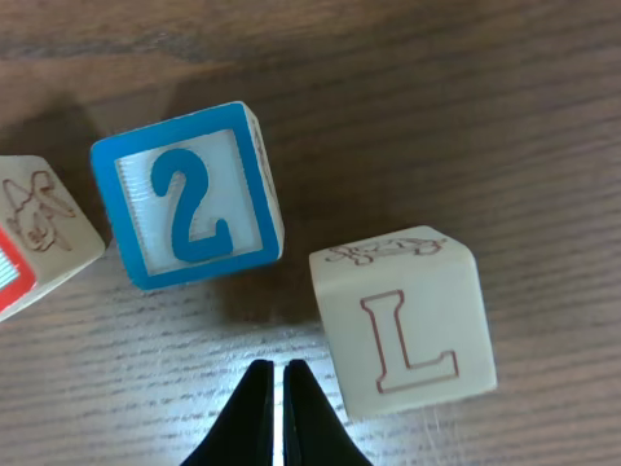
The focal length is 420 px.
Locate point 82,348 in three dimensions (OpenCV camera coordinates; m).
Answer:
(-0.063, 0.032, 0.111)

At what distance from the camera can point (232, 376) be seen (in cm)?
11.3

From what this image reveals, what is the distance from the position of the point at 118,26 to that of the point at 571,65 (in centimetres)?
10.8

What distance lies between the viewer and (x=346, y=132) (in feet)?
0.34

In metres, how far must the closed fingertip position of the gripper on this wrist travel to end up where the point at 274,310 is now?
0.02

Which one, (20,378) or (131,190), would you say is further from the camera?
(20,378)

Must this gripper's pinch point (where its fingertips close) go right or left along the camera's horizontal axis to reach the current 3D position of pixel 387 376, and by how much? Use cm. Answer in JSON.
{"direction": "right", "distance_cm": 2.4}

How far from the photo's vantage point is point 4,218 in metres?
0.08

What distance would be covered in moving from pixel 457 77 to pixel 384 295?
58 millimetres

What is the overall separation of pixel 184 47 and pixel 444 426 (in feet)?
0.40

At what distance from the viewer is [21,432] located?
11.4 cm

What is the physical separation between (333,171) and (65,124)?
0.224 feet

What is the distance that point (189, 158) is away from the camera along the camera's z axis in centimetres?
7.3

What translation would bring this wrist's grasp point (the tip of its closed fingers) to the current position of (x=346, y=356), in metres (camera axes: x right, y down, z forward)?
(0.016, -0.010, -0.014)

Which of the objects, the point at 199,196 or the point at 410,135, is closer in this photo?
the point at 199,196

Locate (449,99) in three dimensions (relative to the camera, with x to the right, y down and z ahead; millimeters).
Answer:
(33, -32, 103)

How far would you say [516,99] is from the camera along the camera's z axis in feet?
0.34

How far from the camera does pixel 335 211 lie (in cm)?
10.7

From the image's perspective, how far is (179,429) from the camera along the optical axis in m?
0.12

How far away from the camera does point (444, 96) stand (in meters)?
0.10

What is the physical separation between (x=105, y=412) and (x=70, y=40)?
99 mm

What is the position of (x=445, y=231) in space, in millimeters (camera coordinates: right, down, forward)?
(34, 0, 109)

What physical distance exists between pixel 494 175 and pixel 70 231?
0.10m

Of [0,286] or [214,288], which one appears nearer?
[0,286]

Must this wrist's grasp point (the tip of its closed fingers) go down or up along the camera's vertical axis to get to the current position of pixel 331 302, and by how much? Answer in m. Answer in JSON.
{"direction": "up", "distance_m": 0.021}
